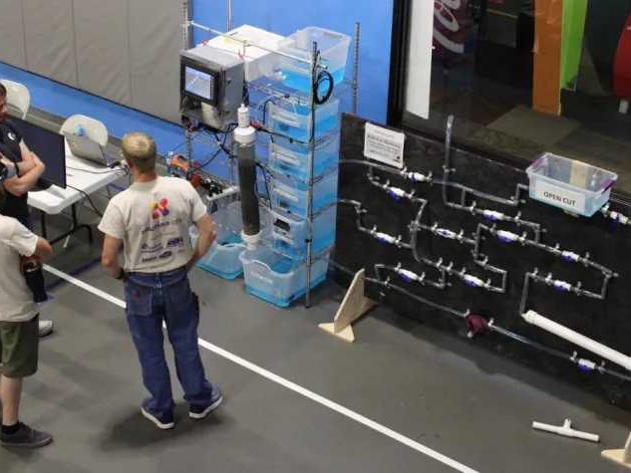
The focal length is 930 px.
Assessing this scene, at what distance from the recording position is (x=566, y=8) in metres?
5.22

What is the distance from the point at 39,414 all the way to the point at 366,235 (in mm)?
2165

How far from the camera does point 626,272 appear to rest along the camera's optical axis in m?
4.72

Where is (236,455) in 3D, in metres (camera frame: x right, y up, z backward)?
(-0.41, -1.13, -4.79)

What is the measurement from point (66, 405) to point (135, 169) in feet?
5.14

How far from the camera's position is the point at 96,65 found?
7298 millimetres

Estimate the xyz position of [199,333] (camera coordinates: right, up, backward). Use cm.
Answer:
(-72, -60, -572)

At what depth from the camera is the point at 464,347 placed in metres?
5.66

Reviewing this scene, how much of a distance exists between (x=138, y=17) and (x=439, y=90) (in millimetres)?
2503

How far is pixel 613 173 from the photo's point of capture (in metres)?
4.65

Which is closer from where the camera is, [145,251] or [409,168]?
[145,251]

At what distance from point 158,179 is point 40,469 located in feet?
5.28

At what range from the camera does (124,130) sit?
7486mm

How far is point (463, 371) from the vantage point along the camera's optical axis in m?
5.45

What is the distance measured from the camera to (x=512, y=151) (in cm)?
528

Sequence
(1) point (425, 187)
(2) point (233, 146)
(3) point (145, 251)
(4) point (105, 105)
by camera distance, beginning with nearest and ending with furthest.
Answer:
(3) point (145, 251) → (1) point (425, 187) → (2) point (233, 146) → (4) point (105, 105)

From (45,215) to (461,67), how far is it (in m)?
3.28

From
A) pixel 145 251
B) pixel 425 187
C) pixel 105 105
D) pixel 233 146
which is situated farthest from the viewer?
pixel 105 105

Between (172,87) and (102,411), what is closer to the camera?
(102,411)

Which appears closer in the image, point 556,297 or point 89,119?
point 556,297

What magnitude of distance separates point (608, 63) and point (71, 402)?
11.6 feet

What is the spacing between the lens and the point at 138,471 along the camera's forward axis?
4674 millimetres

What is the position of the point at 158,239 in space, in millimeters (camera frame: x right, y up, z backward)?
(-744, -14, -4401)
